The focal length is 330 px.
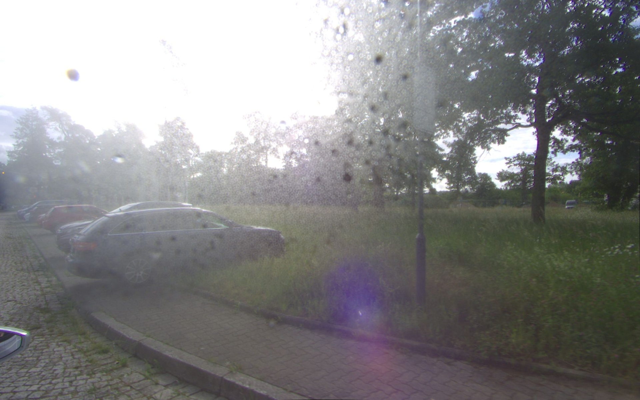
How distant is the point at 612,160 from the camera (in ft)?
115

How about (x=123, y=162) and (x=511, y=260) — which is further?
(x=123, y=162)

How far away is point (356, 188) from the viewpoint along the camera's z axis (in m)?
36.0

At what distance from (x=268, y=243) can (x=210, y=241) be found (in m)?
1.48

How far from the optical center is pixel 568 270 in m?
4.08

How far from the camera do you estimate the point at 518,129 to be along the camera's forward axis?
688 inches

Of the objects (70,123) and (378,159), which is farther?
(70,123)

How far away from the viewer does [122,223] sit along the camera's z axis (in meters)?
6.09

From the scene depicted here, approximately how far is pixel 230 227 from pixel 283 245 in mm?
1566

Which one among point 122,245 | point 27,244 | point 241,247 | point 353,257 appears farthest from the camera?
point 27,244

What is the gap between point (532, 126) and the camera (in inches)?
673

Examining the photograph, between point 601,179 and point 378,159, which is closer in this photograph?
point 378,159

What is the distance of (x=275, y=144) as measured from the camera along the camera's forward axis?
68947 mm

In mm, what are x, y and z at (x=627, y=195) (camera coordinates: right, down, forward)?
(34103, -1133, 36383)

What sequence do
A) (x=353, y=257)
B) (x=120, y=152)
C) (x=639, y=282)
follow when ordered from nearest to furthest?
1. (x=639, y=282)
2. (x=353, y=257)
3. (x=120, y=152)

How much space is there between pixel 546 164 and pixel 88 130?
2453 inches

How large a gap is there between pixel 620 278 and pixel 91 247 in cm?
822

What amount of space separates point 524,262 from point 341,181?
23704mm

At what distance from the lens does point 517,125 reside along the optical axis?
1730cm

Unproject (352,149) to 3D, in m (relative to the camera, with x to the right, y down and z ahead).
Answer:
(2.63, -4.49, 27.18)

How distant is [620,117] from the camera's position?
16.5m

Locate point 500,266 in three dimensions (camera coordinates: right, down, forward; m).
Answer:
(2.51, 0.81, 4.55)

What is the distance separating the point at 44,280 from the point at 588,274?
9561 millimetres
